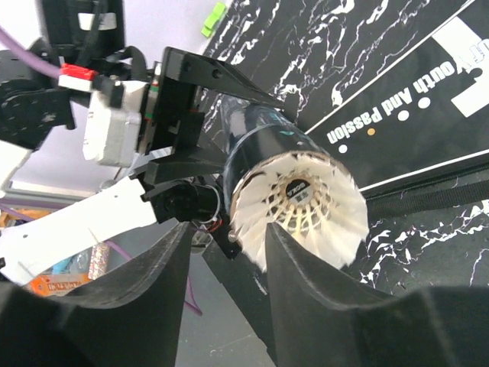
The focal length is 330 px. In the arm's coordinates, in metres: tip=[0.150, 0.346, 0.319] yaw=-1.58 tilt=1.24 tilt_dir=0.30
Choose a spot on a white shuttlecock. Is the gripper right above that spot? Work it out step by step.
White shuttlecock: pixel (299, 193)
Going straight down, the gripper lands at: (409, 256)
Offset right in the picture ≈ 0.006 m (measured in the arm's xy plane; from this camera angle, the point appears left of the landing spot)
Offset up in the picture ≈ 0.027 m
Picture right, in the arm's axes = (cos(yaw), sin(yaw)) = (cos(-1.58), sin(-1.58)) = (-0.009, -1.000)
Picture up, in the arm's axes = (-sin(yaw), cos(yaw)) = (1.000, -0.009)
Move = offset right * picture right + offset up * picture up = 0.006 * (-0.009, -1.000) + 0.027 * (1.000, -0.009) = (0.027, -0.006) m
Goal = tip + move = (0.150, 0.346) + (0.027, -0.006) = (0.177, 0.340) m
Distance to move = sqrt(0.027^2 + (-0.006)^2) = 0.028 m
Lined up (within 0.02 m)? 0.028 >= 0.02, so no
